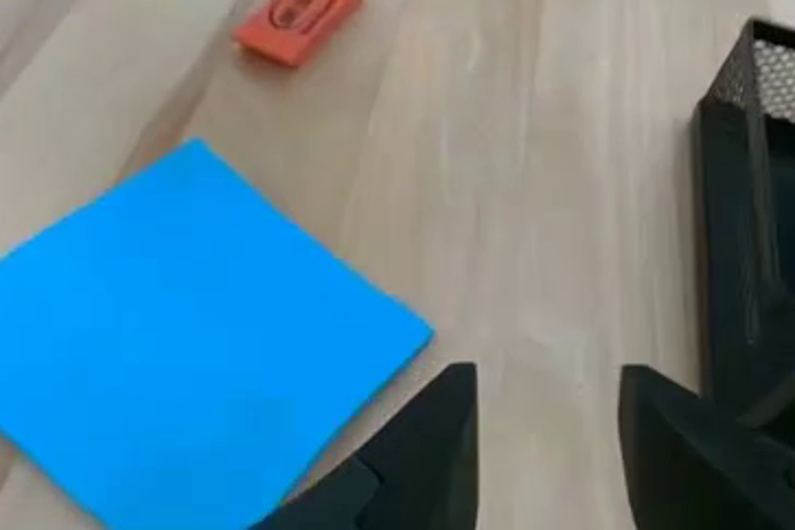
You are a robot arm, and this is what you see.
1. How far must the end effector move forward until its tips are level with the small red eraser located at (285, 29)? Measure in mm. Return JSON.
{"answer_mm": 128}
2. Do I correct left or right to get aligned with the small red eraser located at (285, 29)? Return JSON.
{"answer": "left"}
